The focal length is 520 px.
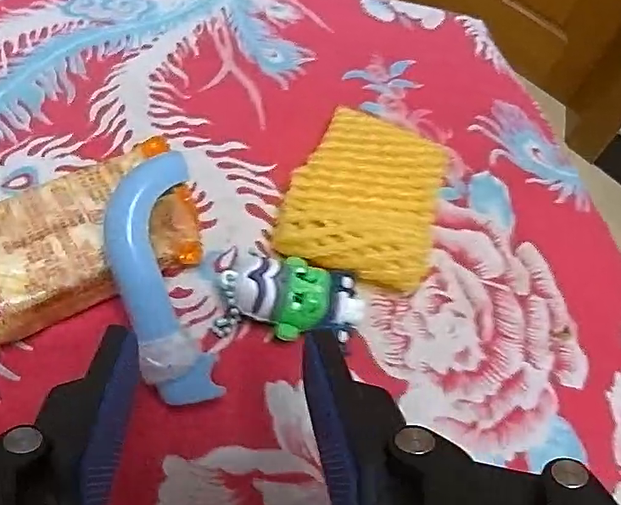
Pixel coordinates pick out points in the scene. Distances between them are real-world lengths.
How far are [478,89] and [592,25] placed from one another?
1.301 metres

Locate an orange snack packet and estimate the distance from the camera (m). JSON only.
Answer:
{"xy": [34, 256], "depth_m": 0.139}

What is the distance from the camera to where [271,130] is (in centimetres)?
22.7

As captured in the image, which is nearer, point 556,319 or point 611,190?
point 556,319

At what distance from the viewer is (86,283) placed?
0.479 ft

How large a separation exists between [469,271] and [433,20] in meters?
0.209

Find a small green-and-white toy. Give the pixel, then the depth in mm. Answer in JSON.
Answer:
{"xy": [293, 290], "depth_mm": 166}

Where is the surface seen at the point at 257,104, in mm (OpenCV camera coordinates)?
(-24, -68, 234)

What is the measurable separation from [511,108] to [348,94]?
0.118 meters

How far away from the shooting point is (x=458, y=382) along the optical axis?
187 mm

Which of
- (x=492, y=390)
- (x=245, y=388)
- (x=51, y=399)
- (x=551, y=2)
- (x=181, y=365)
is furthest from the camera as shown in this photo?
(x=551, y=2)

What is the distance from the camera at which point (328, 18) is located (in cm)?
29.7

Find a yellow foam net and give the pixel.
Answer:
(360,210)

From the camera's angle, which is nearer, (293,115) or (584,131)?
(293,115)

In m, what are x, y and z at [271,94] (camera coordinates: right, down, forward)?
(-0.017, -0.075, 0.241)

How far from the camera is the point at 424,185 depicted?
216 mm

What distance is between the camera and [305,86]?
252 mm

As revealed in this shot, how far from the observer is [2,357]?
0.458 ft

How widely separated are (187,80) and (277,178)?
68 mm

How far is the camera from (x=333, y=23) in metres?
0.296

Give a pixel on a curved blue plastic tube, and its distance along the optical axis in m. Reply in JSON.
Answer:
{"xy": [140, 252], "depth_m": 0.138}
